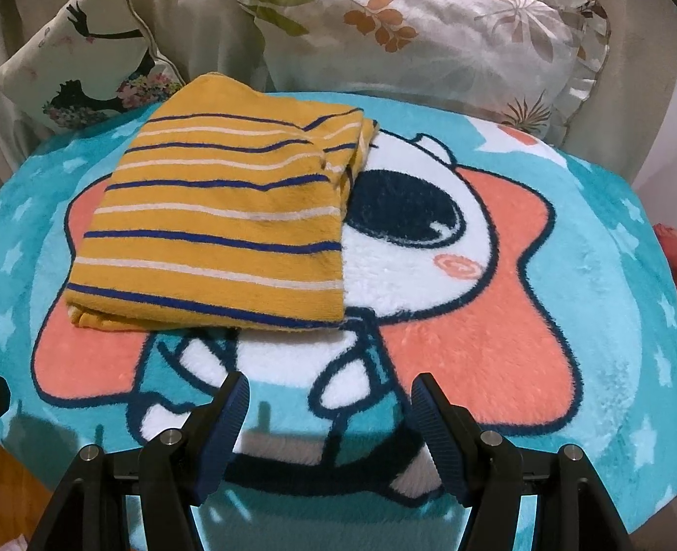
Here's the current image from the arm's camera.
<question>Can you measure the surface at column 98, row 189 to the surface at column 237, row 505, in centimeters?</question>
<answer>34.5</answer>
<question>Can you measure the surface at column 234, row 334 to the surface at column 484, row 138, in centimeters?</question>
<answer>33.9</answer>
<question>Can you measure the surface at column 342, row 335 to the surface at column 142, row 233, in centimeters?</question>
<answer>14.4</answer>
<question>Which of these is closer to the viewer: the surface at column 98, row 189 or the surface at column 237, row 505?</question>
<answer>surface at column 237, row 505</answer>
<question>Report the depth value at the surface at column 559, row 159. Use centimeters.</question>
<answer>30.7</answer>
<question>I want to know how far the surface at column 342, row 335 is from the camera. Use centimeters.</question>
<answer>17.8</answer>
